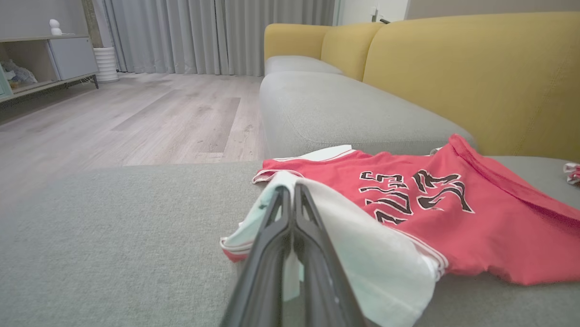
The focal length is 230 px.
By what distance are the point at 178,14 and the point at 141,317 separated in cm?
378.5

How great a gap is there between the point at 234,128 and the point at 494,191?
55.57 inches

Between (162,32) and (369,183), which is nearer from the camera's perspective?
(369,183)

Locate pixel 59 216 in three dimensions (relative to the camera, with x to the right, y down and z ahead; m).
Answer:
(-0.259, 0.059, 0.248)

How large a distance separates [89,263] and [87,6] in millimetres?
3364

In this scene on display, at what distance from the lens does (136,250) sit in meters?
0.204

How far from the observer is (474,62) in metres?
0.727

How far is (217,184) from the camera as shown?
311mm

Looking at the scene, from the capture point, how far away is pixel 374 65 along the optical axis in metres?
1.412

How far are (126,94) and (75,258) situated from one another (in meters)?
2.497

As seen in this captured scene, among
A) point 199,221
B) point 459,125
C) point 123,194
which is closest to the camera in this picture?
point 199,221

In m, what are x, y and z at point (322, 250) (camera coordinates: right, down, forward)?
(0.010, 0.027, 0.069)

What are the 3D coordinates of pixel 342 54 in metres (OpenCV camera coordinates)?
(0.428, -0.883, 1.902)

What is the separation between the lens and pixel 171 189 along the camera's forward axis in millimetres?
296

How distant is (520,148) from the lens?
0.606 metres

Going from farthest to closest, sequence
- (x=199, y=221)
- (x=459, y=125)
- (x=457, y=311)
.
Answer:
(x=459, y=125) > (x=199, y=221) > (x=457, y=311)

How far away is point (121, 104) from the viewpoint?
1886 millimetres

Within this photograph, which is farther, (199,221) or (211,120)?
(211,120)

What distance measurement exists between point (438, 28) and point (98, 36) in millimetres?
3227

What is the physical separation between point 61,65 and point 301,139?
242.6 centimetres

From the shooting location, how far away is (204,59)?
3311mm

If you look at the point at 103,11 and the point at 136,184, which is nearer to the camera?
the point at 136,184

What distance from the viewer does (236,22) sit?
123.99 inches
